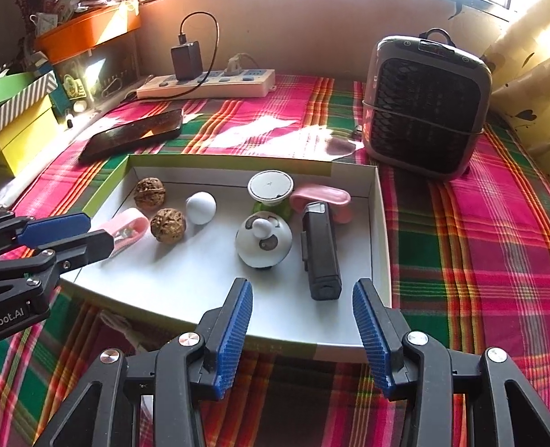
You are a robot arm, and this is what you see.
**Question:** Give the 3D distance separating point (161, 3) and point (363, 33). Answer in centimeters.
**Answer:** 45.3

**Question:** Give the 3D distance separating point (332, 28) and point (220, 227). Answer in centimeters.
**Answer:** 43.7

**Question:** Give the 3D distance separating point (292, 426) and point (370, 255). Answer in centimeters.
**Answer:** 12.9

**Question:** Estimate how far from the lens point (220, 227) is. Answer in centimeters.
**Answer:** 22.3

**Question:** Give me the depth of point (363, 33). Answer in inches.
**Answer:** 15.8

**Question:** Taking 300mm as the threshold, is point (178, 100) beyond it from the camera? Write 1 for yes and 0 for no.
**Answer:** 1

